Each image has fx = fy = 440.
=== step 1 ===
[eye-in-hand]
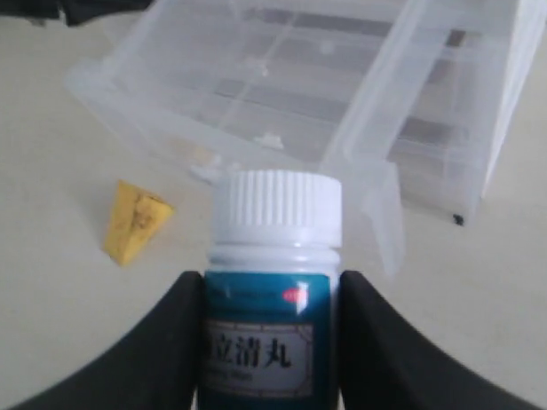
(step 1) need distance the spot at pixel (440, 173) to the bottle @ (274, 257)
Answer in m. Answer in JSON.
{"answer_m": 0.277}

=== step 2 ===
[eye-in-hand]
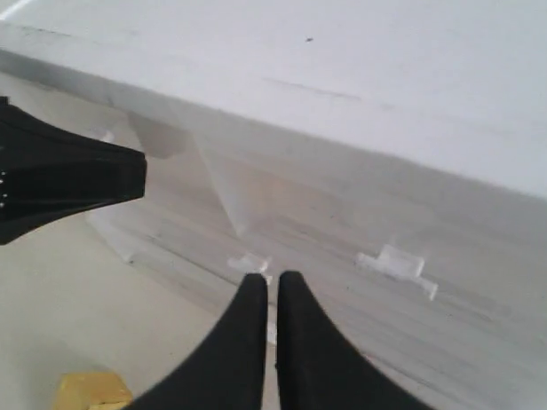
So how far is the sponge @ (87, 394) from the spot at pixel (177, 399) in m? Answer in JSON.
{"answer_m": 0.290}

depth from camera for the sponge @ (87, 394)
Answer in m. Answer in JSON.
{"answer_m": 0.310}

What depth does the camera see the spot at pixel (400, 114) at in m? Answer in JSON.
{"answer_m": 0.131}

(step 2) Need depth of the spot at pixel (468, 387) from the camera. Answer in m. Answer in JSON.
{"answer_m": 0.225}

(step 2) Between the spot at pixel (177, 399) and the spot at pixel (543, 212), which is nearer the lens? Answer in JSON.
{"answer": "spot at pixel (177, 399)"}

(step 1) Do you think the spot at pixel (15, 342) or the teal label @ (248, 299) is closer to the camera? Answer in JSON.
{"answer": "teal label @ (248, 299)"}

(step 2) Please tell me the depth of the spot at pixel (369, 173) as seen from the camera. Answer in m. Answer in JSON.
{"answer_m": 0.130}

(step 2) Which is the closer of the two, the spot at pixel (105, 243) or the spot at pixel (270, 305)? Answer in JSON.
{"answer": "spot at pixel (270, 305)"}

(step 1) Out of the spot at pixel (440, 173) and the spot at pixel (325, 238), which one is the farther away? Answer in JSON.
{"answer": "spot at pixel (440, 173)"}

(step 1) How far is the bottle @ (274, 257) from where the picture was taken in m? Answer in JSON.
{"answer_m": 0.099}

